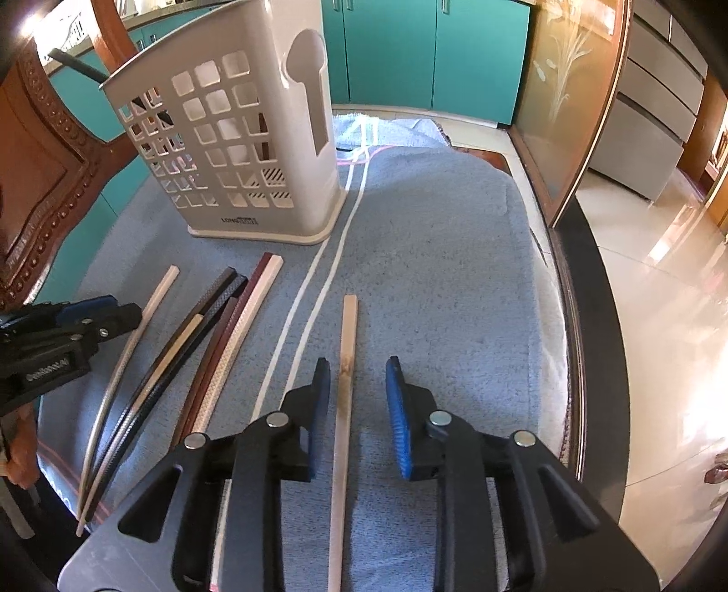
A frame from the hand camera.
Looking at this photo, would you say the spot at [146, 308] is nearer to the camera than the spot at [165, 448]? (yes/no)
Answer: no
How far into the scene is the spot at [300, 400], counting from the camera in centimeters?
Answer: 9
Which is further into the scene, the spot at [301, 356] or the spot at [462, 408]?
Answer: spot at [301, 356]
